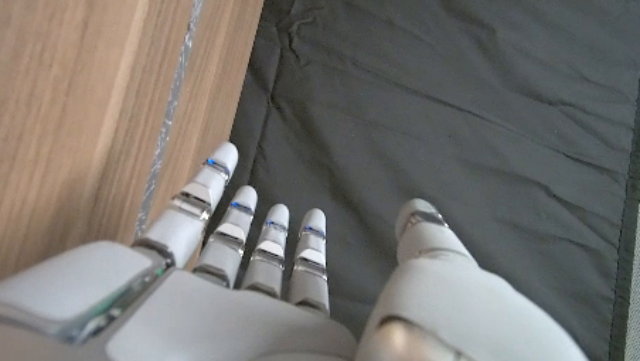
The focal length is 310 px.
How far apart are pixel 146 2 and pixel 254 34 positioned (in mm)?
358

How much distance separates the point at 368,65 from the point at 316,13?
5.02 inches

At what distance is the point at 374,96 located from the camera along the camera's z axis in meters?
0.588

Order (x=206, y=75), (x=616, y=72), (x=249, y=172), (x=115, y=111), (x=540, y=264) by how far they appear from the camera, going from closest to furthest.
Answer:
(x=115, y=111) < (x=206, y=75) < (x=249, y=172) < (x=540, y=264) < (x=616, y=72)

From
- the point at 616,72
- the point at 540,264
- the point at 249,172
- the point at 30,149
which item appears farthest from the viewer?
the point at 616,72

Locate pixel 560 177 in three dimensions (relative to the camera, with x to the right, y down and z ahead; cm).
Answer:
(44.8, 0.1, 65.3)

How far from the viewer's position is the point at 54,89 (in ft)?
0.442

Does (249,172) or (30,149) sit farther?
(249,172)

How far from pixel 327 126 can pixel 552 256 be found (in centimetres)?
46.9

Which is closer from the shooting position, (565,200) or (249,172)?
(249,172)

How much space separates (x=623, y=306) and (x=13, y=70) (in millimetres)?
892

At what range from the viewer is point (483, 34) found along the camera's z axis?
0.669 m

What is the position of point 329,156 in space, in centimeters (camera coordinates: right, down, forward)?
(1.2, -3.5, 54.5)

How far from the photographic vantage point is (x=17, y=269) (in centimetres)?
12.5

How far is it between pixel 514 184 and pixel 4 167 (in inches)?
27.59

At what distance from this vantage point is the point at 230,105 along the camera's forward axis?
0.467 m

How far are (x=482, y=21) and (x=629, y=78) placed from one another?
337 millimetres

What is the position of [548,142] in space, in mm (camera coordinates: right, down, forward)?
(429, -61, 662)

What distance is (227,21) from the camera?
381 mm

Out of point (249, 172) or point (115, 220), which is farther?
point (249, 172)

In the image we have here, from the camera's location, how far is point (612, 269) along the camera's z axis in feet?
2.095

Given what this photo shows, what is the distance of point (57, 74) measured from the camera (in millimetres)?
136

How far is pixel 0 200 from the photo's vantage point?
0.372 ft
